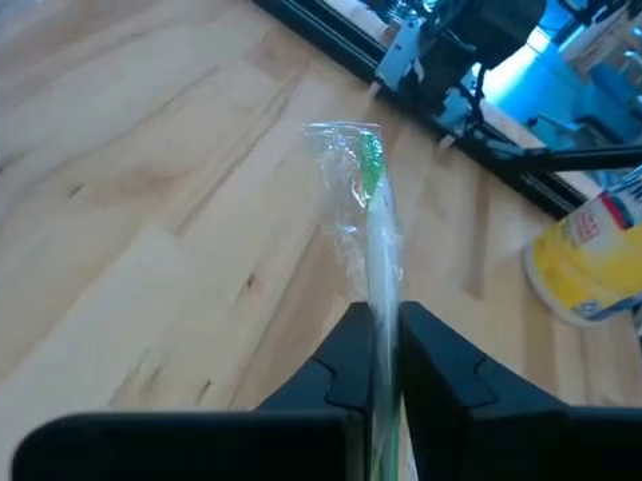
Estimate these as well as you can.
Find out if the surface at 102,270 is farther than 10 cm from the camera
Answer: yes
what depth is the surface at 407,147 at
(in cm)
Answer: 46.9 cm
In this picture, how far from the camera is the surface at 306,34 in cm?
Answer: 49.3 cm
